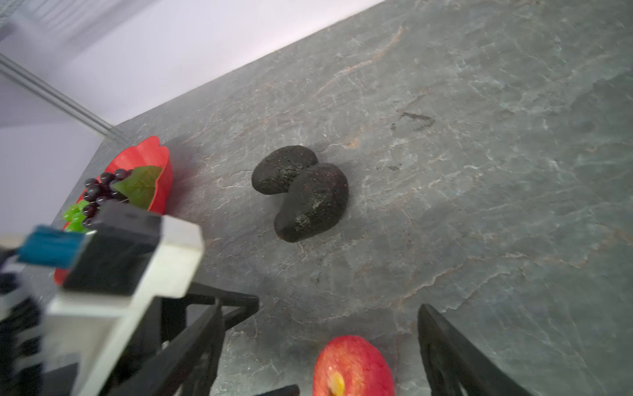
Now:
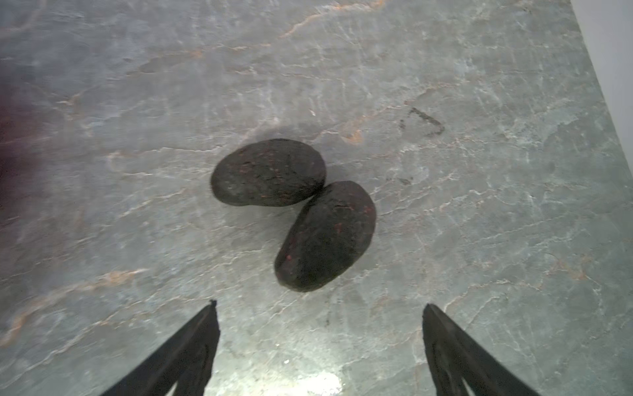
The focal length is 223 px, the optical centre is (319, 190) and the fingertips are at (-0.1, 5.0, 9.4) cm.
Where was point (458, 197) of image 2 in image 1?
[450, 174]
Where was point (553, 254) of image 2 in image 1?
[604, 224]
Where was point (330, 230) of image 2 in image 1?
[301, 188]
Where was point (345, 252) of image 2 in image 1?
[310, 204]
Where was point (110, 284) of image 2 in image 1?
[204, 246]
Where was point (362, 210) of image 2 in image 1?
[325, 175]
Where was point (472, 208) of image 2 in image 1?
[468, 181]
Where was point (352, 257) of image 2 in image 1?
[319, 211]
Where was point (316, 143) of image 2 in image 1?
[325, 153]
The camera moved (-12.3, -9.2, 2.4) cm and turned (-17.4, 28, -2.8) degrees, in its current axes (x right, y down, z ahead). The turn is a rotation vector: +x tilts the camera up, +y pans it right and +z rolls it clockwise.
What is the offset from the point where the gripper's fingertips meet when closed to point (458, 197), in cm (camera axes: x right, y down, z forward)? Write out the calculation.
Match in image 1: (450, 174)
Lens distortion: small
With the camera's turn undone = (450, 174) rotated by (17.4, -28, 2.8) degrees = (334, 112)
Parallax in x = 334 - 458 = -124 px
Pixels from centre = 334 - 319 = 15 px
Depth = (focal length × move right - pixels from centre × move ahead) / parallax = (223 × (-12.3) - 15 × 2.4) / (-124) = (-2742.9 - 36) / (-124) = -2778.9 / (-124) = 22.4 cm
Right of the camera = (x - centre x) × depth / focal length = (458 - 319) × 22.4 / 223 = 14.0 cm
Down from the camera = (y - centre y) × depth / focal length = (197 - 190) × 22.4 / 223 = 0.7 cm
Offset = (right, down, depth) - fingertips = (14.0, 0.7, 22.4) - (-0.1, 5.0, 9.4) = (14.1, -4.3, 13.0) cm
Would the fingertips close on that exact spot? no
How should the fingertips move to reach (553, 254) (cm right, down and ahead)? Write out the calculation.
Match in image 1: (604, 224)
Lens distortion: small
With the camera's turn undone = (604, 224) rotated by (17.4, -28, 2.8) degrees = (418, 162)
Parallax in x = 418 - 553 = -135 px
Pixels from centre = 418 - 319 = 99 px
Depth = (focal length × move right - pixels from centre × move ahead) / parallax = (223 × (-12.3) - 99 × 2.4) / (-135) = (-2742.9 - 237.6) / (-135) = -2980.5 / (-135) = 22.1 cm
Right of the camera ≈ 23.3 cm
Down from the camera ≈ 6.1 cm
Offset = (right, down, depth) - fingertips = (23.3, 6.1, 22.1) - (-0.1, 5.0, 9.4) = (23.4, 1.1, 12.7) cm
Would the fingertips close on that exact spot? no
